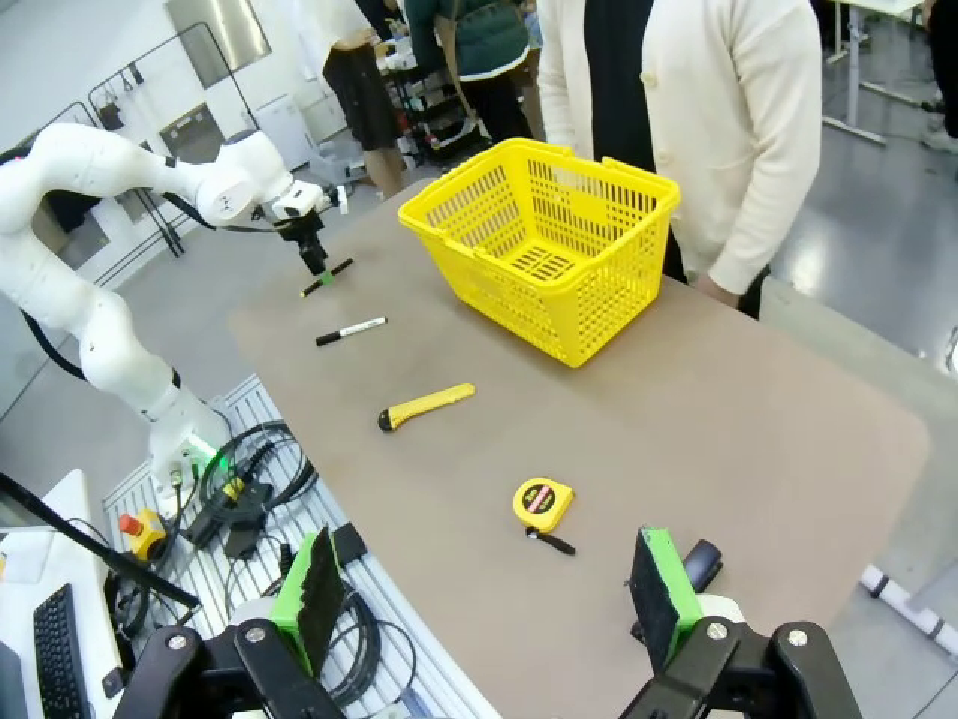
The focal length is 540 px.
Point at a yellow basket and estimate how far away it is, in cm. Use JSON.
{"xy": [541, 240], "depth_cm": 93.7}
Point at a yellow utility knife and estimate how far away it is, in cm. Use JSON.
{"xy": [425, 408], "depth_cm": 76.4}
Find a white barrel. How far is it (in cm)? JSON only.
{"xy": [349, 333], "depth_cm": 93.8}
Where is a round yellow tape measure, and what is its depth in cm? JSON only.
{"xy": [541, 504], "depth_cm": 60.3}
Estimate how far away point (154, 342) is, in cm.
296.9
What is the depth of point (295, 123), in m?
3.89
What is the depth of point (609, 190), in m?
0.75
